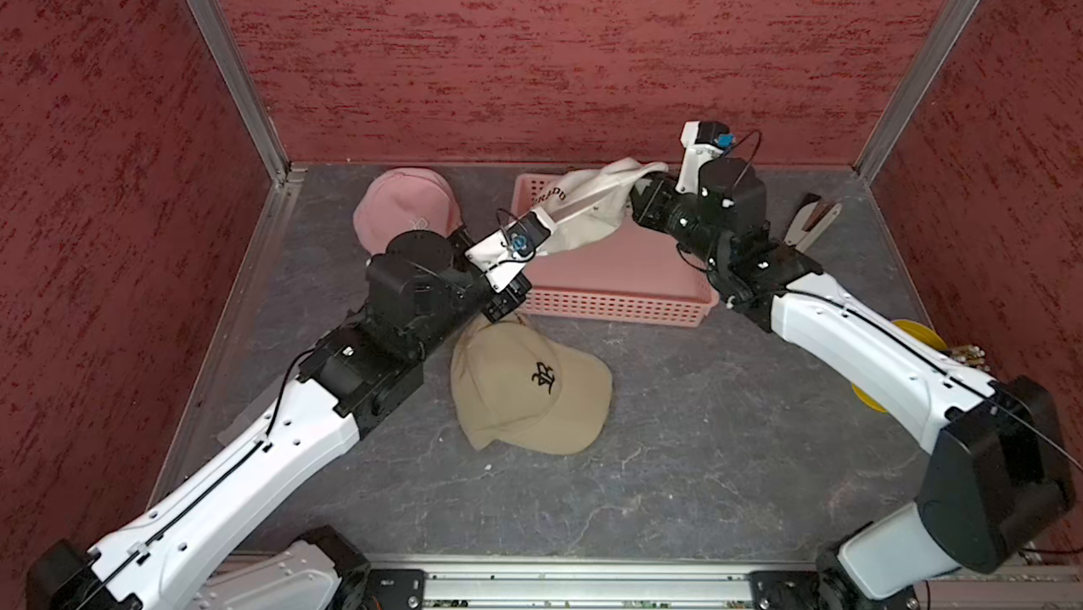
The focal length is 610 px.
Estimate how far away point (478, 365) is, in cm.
85.8
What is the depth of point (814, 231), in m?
1.098
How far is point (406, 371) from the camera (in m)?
0.529
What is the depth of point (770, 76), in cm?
110.4
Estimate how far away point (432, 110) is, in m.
1.167
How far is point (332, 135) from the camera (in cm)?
121.7
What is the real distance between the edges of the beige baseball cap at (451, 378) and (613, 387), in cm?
23.9
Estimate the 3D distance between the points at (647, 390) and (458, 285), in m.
0.461
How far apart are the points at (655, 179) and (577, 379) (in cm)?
35.4
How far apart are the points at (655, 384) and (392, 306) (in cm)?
55.6
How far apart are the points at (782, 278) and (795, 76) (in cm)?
63.0
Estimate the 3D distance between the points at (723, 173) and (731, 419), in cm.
44.8
